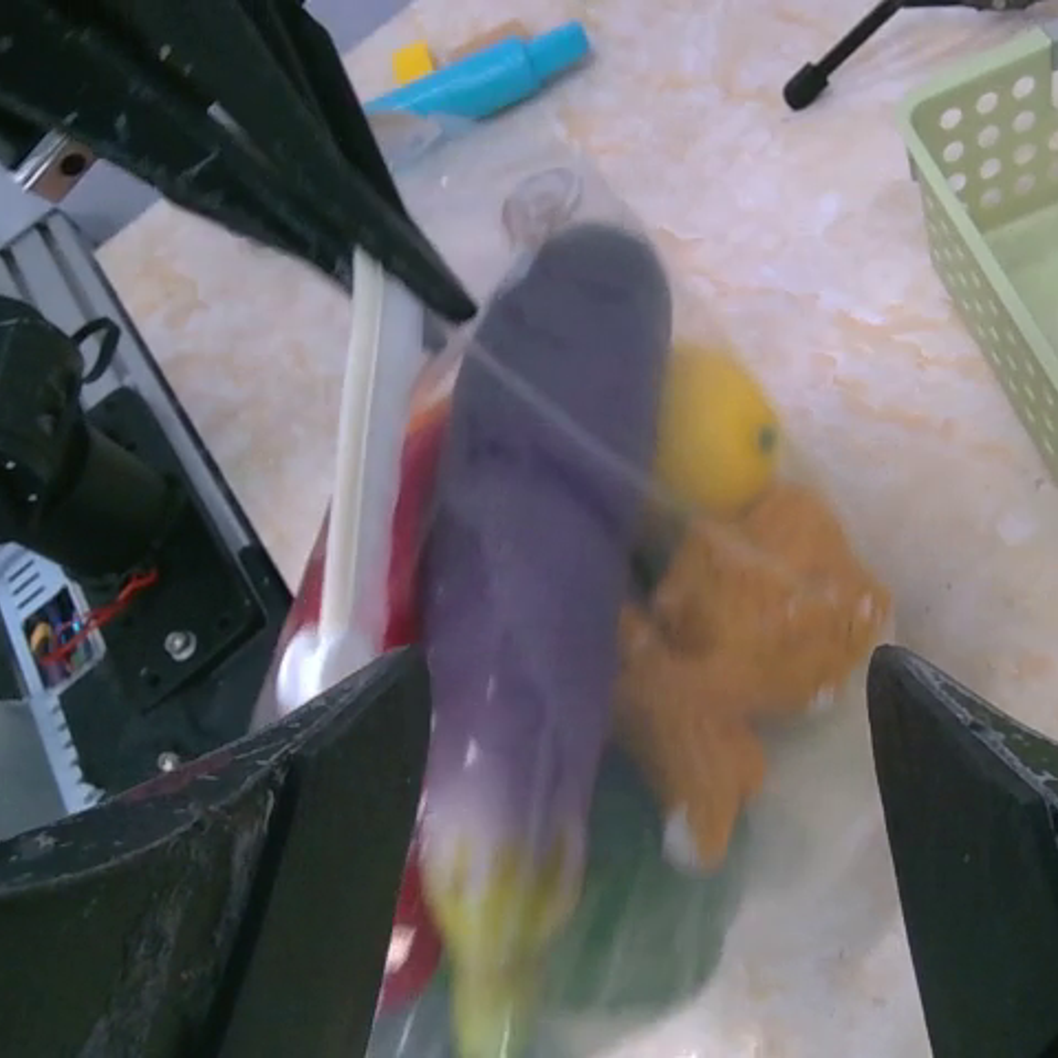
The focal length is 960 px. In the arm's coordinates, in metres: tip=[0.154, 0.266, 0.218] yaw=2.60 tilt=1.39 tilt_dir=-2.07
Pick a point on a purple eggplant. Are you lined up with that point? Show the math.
Purple eggplant: pixel (547, 457)
Where the gripper would land if lowered vertically: (821, 887)
Offset right in the picture: about -0.026 m
Offset up in the picture: about 0.052 m
Picture right, in the arm's axes = (cos(yaw), sin(yaw)) = (cos(2.60), sin(2.60)) = (-0.857, 0.516)
Picture up, in the arm's axes = (-sin(yaw), cos(yaw)) = (-0.516, -0.857)
Move = offset right * picture right + offset up * picture up = -0.026 * (-0.857, 0.516) + 0.052 * (-0.516, -0.857) = (-0.005, -0.058) m
Goal = tip + move = (0.154, 0.266) + (-0.005, -0.058) = (0.149, 0.208) m
Length of the move = sqrt((-0.005)^2 + (-0.058)^2) = 0.058 m
Lined up (within 0.02 m)? 0.058 >= 0.02, so no
